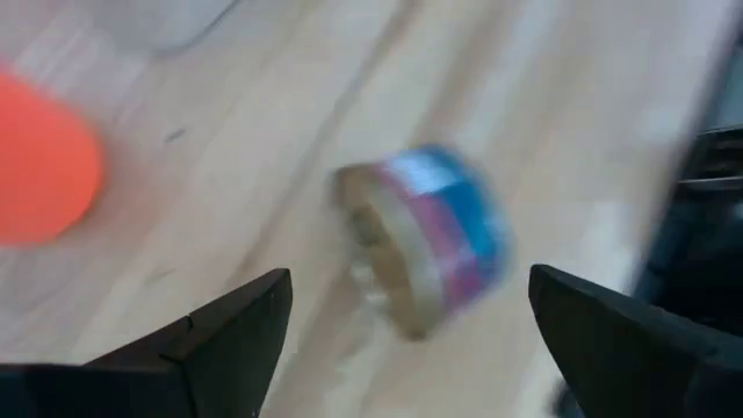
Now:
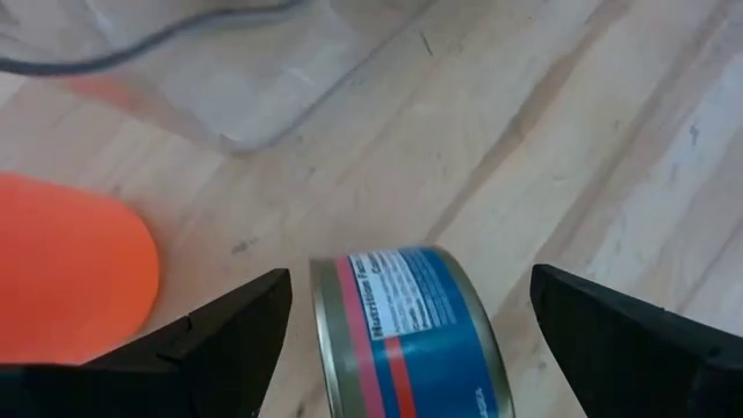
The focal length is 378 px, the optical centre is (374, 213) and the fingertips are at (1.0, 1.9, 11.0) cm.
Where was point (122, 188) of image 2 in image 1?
[48, 89]
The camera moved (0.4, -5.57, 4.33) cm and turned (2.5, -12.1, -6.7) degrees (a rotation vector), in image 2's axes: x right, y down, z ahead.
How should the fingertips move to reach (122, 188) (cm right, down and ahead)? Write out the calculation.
In image 1: (48, 89)
Lens distortion: small
Corrected for the turn = (48, 89) rotated by (-2.5, 12.1, 6.7) degrees = (183, 95)
Parallax in y = 95 - 188 = -93 px
Pixels from centre = 95 - 213 = -118 px
Depth = (focal length × move down - pixels from centre × move ahead) / parallax = (378 × (-5.57) - (-118) × 4.33) / (-93) = (-2105.46 - (-510.94)) / (-93) = -1594.52 / (-93) = 17.1 cm
Right of the camera ≈ -11.6 cm
Down from the camera ≈ -1.2 cm
Offset = (right, down, depth) - fingertips = (-11.6, -1.2, 17.1) - (1.0, 1.9, 11.0) = (-12.6, -3.1, 6.1) cm
Between the fingers? no
